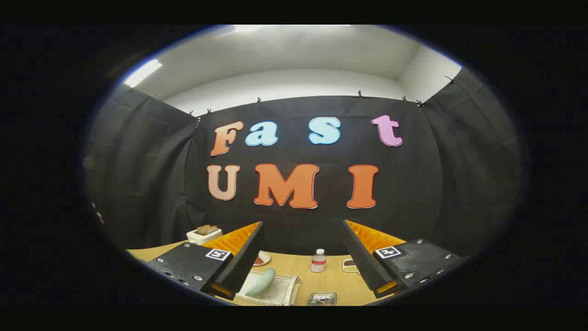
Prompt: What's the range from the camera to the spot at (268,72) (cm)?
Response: The estimated depth of the spot at (268,72) from the camera is 109.3 cm.

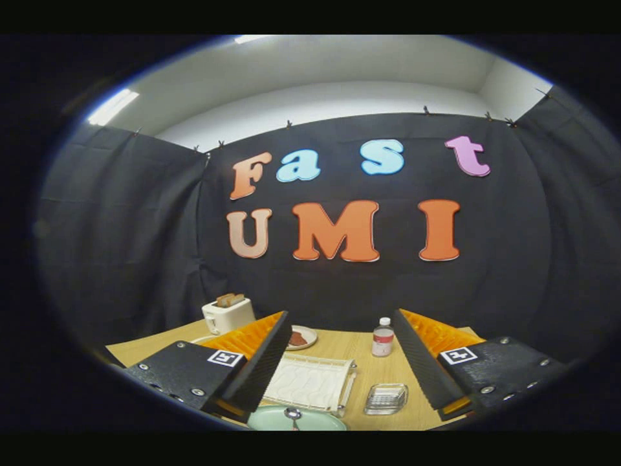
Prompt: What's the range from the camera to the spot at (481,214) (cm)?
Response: The estimated depth of the spot at (481,214) from the camera is 59.4 cm.

